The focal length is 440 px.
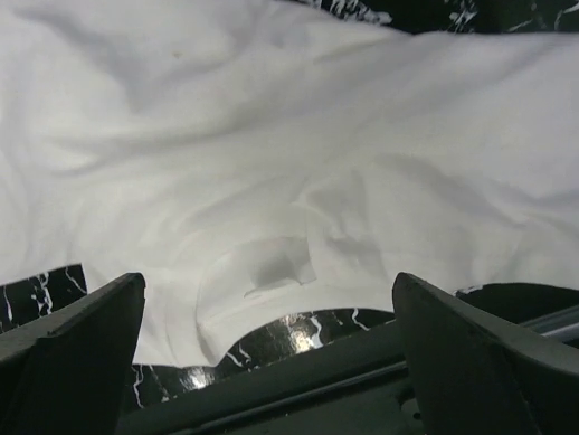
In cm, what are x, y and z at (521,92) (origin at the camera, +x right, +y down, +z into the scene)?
(13.1, -7.0, 25.1)

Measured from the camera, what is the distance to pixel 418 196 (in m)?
0.274

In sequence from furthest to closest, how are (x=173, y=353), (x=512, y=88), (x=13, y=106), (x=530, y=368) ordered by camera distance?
(x=173, y=353)
(x=13, y=106)
(x=512, y=88)
(x=530, y=368)

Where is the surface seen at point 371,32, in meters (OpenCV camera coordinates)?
(0.047, -0.106, 0.256)

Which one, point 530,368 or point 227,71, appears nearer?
point 530,368

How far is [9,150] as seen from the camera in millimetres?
303

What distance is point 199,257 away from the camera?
306 mm

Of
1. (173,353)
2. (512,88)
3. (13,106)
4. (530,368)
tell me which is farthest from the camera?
(173,353)

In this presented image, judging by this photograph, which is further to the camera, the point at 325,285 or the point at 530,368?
the point at 325,285

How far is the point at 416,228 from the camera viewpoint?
0.910 feet

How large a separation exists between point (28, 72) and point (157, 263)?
0.152 m

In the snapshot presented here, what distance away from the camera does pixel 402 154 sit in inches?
10.61

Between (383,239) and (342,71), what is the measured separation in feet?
0.350

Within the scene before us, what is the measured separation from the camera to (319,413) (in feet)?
1.079

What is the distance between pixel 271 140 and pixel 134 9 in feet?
0.377

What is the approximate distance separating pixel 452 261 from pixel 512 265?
3.6 centimetres

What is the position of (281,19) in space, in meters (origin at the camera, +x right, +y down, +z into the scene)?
(-0.005, -0.115, 0.257)

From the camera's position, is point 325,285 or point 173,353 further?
point 173,353

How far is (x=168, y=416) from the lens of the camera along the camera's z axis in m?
0.360

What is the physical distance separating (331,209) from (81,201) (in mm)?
181

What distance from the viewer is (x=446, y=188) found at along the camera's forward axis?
0.271 m

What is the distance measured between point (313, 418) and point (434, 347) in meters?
0.248

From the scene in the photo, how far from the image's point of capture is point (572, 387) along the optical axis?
63 mm
